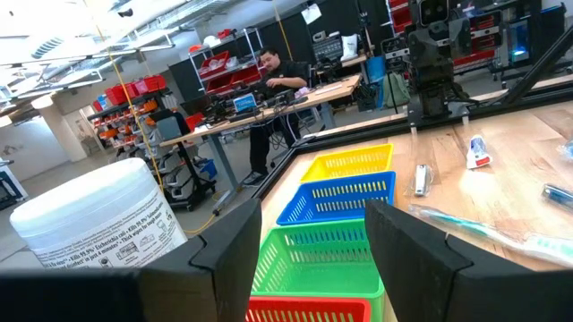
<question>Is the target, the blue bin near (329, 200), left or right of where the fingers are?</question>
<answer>Right.</answer>
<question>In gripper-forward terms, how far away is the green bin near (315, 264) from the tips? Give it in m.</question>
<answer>0.209 m.</answer>
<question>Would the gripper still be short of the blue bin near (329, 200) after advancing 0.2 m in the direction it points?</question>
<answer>Yes.</answer>
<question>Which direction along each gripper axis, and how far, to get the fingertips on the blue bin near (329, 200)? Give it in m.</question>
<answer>0.054 m to the right, 0.162 m down, 0.326 m forward.</answer>
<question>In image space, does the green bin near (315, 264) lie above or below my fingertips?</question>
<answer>Below.</answer>
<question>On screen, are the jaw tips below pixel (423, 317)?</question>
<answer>No.</answer>
